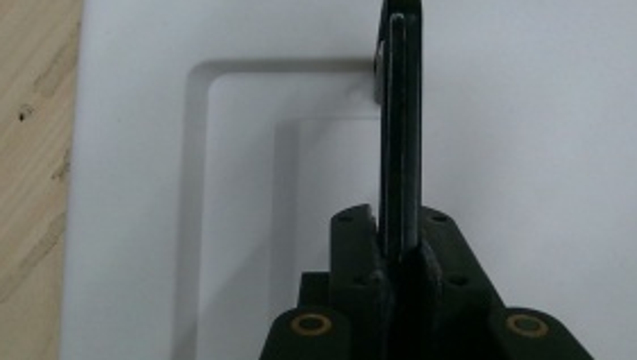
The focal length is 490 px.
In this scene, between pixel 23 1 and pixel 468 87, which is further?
pixel 23 1

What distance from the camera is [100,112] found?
0.145 m

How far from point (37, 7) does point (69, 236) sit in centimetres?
9.0

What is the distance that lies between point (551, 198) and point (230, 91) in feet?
0.307

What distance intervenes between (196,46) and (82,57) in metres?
0.034

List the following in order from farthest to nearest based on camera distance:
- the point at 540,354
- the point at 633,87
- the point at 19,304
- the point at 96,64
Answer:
1. the point at 19,304
2. the point at 96,64
3. the point at 633,87
4. the point at 540,354

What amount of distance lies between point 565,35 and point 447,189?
0.170 feet

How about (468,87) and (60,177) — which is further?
(60,177)

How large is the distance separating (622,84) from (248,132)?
10.2 centimetres

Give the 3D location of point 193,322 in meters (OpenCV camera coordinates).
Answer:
(-0.035, 0.040, 0.138)

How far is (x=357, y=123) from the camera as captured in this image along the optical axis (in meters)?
0.136

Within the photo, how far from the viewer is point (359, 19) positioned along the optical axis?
137mm

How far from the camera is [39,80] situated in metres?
0.178

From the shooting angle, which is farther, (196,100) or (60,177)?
(60,177)

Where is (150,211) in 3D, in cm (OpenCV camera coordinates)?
(-4.7, 0.9, 14.0)

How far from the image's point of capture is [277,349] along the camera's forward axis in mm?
66

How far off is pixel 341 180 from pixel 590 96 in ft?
0.229

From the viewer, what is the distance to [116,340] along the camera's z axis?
0.452 ft

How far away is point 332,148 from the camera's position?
13.5 cm

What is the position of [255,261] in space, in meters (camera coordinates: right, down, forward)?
(-0.018, 0.023, 0.137)

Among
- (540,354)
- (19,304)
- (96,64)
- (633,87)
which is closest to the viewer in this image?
(540,354)

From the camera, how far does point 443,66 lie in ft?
0.440

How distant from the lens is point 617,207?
125 mm
